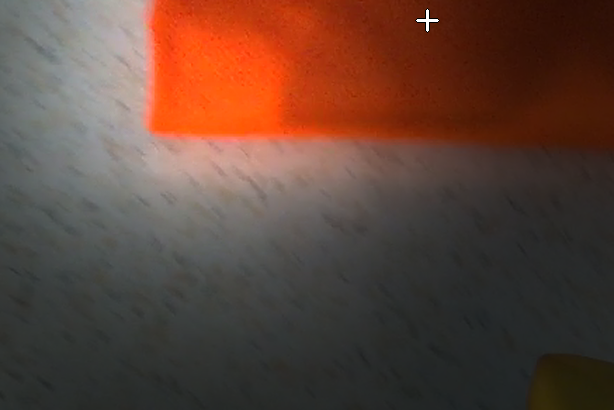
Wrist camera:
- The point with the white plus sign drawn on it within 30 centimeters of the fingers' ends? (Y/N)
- Y
